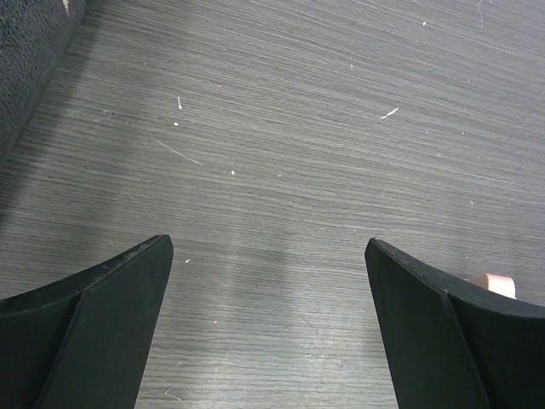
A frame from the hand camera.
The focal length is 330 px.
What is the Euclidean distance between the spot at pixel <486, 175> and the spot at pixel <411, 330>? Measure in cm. about 28.6 cm
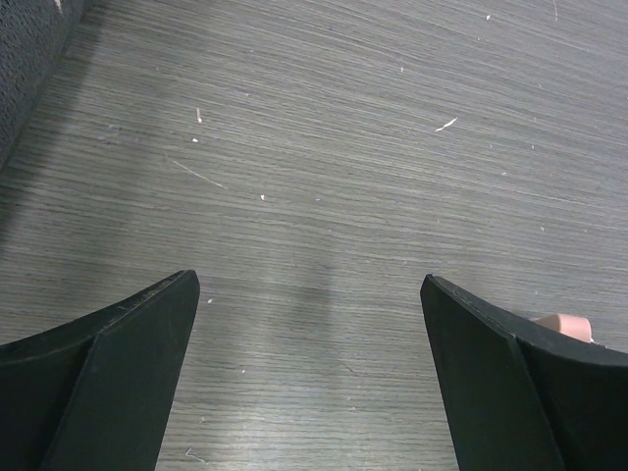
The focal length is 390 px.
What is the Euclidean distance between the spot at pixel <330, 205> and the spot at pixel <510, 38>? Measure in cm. about 24.1 cm
